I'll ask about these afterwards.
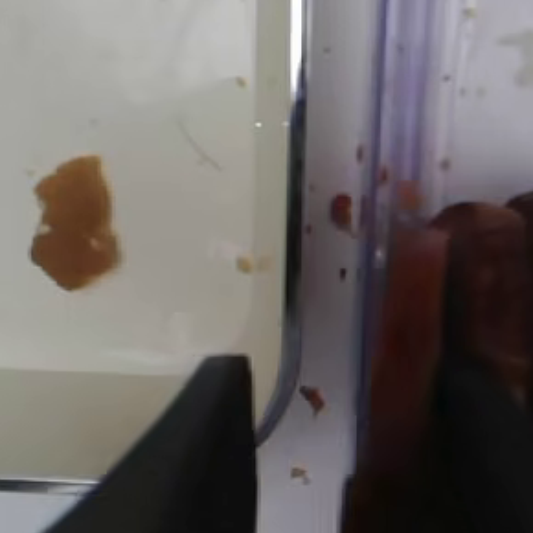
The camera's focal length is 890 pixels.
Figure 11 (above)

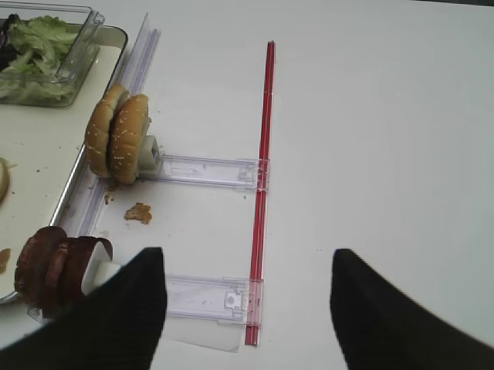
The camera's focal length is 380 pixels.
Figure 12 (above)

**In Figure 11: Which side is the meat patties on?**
Right.

